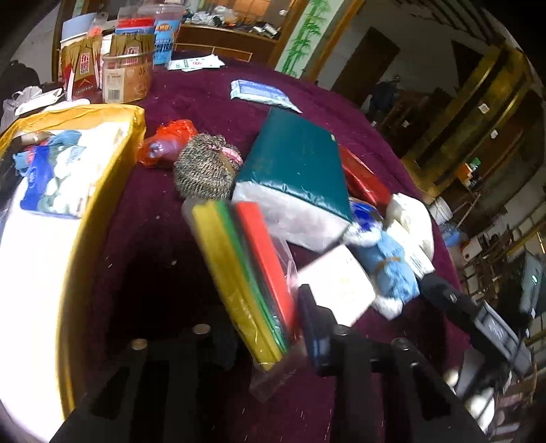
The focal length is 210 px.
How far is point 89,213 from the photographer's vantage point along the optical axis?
86 mm

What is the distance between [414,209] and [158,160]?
26.1 cm

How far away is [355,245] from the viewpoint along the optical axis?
16.4 centimetres

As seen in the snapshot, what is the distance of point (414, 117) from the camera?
2287 mm

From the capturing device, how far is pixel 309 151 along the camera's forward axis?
6.87 inches

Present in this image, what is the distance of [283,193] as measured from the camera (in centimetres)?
13.4

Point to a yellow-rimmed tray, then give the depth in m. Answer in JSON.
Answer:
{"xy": [102, 204], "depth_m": 0.104}

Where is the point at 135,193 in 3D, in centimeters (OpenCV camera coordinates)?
(-11.3, -3.5, 14.8)

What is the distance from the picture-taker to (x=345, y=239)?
0.526 feet

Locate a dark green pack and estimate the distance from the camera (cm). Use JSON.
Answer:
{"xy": [300, 170], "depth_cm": 15.2}

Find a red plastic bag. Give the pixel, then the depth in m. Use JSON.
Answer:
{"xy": [170, 139], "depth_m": 0.148}

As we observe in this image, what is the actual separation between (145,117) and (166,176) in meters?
0.120

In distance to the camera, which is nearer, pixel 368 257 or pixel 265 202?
pixel 265 202

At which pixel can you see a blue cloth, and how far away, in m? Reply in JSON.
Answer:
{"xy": [392, 269], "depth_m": 0.144}

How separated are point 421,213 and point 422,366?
204mm

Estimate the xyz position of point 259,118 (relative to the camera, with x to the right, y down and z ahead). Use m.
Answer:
(-0.015, -0.180, 0.288)

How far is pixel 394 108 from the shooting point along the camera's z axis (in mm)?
2231

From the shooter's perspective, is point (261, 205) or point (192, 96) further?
point (192, 96)

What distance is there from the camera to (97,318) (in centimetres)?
9.2

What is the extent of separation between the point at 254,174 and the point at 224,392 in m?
0.142

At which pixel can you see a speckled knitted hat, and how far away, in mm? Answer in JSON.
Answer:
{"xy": [204, 170], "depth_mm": 137}

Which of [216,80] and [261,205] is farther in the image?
[216,80]
